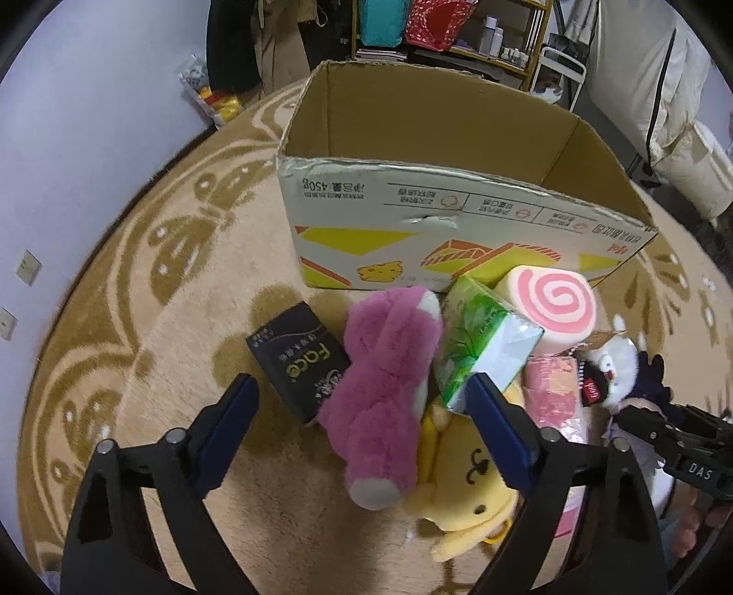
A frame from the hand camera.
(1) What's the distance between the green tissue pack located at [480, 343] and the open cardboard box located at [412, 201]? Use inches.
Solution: About 2.7 in
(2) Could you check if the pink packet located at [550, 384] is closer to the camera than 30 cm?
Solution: Yes
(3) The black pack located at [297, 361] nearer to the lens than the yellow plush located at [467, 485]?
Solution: No
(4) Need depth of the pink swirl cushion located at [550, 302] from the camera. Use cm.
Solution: About 14.7 cm
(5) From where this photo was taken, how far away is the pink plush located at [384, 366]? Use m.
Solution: About 0.118 m
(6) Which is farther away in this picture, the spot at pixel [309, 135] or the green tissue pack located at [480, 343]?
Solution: The spot at pixel [309, 135]
